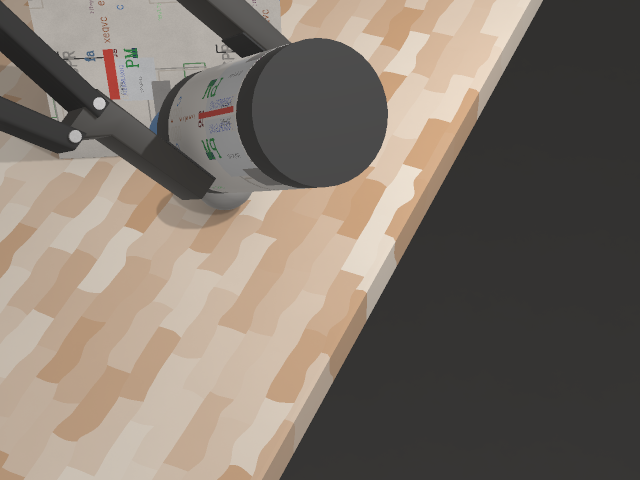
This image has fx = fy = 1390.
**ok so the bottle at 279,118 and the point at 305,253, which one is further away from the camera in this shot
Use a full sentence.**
Comparing the bottle at 279,118 with the point at 305,253, the object at greater depth is the point at 305,253.

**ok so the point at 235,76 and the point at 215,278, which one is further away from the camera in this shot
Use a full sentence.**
Comparing the point at 235,76 with the point at 215,278, the object at greater depth is the point at 215,278.

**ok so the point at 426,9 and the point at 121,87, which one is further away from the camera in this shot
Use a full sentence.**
Comparing the point at 426,9 with the point at 121,87, the object at greater depth is the point at 426,9.

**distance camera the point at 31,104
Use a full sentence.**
Along the camera's viewing axis, the point at 31,104 is 988 mm out.

